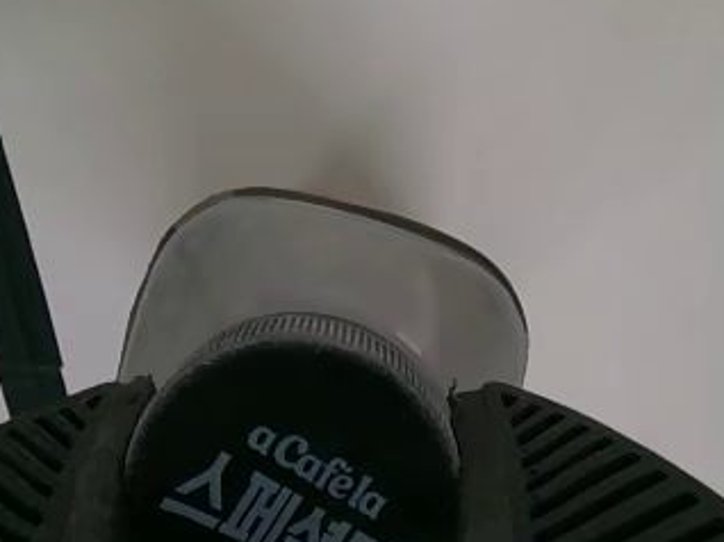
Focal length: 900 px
The distance between the lens and the black screw cap at (294, 499) is 3.7 inches.
Seen from the camera, pixel (716, 358) lies at a depth of 10.8 inches.
Pixel (624, 76) has a depth from the camera of 10.5 inches.
The depth at pixel (119, 155) is 10.3 inches.
